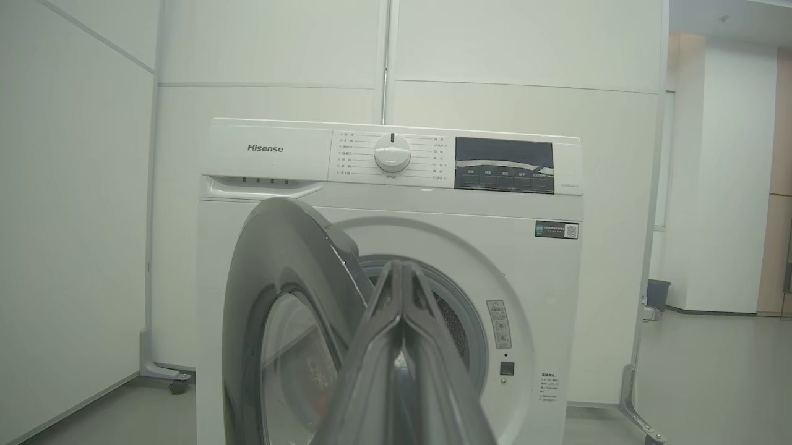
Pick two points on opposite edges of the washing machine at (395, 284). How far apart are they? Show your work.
Actual span: about 56.4 cm
Opposite edges: (197, 281), (577, 288)
Apparent span = sqrt((577 - 197)^2 + (288 - 281)^2) = 380 px
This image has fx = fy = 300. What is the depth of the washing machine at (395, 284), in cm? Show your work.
Distance = focal length * actual span / apparent span = 300 * 56.4 / 380 = 44.5 cm
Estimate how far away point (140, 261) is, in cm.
102.3
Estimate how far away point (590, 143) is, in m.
1.00
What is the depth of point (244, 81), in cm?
106.1
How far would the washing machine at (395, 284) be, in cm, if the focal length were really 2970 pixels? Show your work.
Distance = focal length * actual span / apparent span = 2970 * 56.4 / 380 = 440.8 cm
